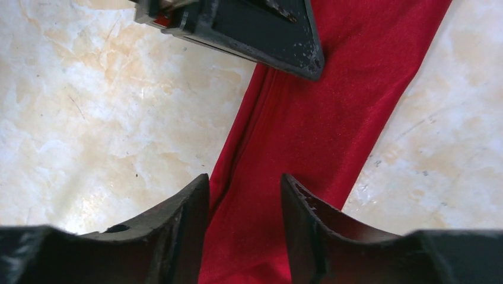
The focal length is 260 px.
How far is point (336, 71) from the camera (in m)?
0.154
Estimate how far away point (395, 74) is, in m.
0.148
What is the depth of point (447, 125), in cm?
14.9
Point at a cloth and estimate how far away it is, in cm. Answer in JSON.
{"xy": [308, 126], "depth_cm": 16.0}
